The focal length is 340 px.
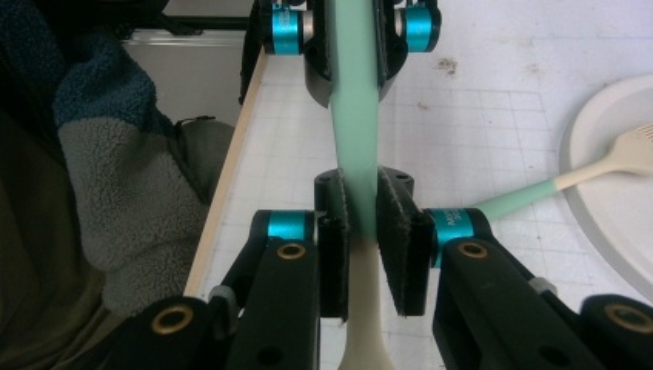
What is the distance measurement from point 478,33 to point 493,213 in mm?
200

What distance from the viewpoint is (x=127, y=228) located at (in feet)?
0.79

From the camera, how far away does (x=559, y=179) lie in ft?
0.71

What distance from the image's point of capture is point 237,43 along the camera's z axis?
135.2cm

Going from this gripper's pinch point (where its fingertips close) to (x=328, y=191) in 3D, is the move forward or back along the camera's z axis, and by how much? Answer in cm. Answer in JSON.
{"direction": "back", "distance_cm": 1.7}

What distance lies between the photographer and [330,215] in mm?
83

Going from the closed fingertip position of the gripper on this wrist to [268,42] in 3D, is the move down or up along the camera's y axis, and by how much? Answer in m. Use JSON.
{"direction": "up", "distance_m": 0.061}

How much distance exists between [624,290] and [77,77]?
1.423 ft

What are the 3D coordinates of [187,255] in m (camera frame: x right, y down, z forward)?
(-0.107, 0.054, 0.255)

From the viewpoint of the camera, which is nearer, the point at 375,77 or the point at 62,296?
the point at 375,77

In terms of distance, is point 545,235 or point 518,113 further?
point 518,113

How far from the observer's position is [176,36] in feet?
4.64

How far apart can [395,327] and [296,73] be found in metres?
0.23

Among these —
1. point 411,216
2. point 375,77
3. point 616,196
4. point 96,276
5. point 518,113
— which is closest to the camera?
point 411,216

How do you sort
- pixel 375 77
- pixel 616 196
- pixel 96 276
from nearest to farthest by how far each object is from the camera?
pixel 375 77 → pixel 616 196 → pixel 96 276

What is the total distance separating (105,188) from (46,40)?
0.15 meters

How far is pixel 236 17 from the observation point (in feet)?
4.61

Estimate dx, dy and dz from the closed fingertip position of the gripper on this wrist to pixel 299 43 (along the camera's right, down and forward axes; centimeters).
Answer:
(-1.9, -6.0, 1.5)

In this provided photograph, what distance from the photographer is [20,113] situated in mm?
275

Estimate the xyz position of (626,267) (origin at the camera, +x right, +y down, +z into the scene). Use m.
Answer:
(0.175, 0.049, 0.195)

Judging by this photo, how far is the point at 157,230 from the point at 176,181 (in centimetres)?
5.5

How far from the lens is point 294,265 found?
0.07 metres

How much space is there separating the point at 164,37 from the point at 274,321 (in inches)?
64.99

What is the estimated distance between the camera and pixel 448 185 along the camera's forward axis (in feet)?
0.79

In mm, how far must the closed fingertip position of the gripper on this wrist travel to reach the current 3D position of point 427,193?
140

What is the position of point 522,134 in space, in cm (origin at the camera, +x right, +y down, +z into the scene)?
(15.1, -3.8, 25.7)

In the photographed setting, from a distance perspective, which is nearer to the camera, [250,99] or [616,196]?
[616,196]
